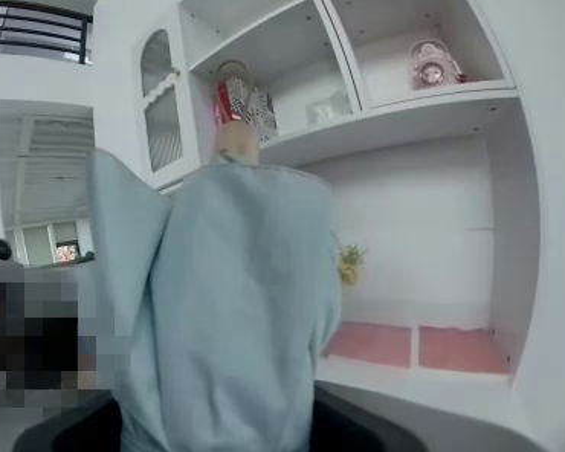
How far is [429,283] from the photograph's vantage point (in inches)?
22.56

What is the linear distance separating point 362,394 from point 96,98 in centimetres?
227.1

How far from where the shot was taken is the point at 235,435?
57mm

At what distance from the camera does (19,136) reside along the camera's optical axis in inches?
51.41

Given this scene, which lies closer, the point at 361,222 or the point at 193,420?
the point at 193,420

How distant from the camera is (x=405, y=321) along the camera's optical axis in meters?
0.595

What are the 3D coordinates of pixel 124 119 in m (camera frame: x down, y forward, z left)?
(-0.712, 1.190, 0.937)

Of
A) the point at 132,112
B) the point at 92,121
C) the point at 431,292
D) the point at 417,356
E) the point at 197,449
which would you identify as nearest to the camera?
the point at 197,449

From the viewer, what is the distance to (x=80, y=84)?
1.356 m

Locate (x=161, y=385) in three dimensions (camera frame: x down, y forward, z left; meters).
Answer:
(0.053, 0.058, 0.038)

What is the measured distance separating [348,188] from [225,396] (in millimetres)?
660

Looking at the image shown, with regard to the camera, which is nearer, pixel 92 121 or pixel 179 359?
pixel 179 359

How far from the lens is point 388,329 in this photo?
1.931 ft

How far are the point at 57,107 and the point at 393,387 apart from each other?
2518 millimetres

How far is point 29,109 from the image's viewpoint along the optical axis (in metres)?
1.076

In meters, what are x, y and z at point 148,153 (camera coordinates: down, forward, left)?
(-0.264, 0.694, 0.438)

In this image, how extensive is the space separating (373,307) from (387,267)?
0.390ft

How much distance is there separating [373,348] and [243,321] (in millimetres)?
553

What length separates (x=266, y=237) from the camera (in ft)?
0.266

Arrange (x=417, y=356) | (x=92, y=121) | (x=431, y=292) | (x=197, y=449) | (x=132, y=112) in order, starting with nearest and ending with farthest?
1. (x=197, y=449)
2. (x=417, y=356)
3. (x=431, y=292)
4. (x=132, y=112)
5. (x=92, y=121)

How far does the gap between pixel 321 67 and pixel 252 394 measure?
0.806 metres

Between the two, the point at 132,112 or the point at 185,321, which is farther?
the point at 132,112

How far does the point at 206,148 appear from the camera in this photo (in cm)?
61.1
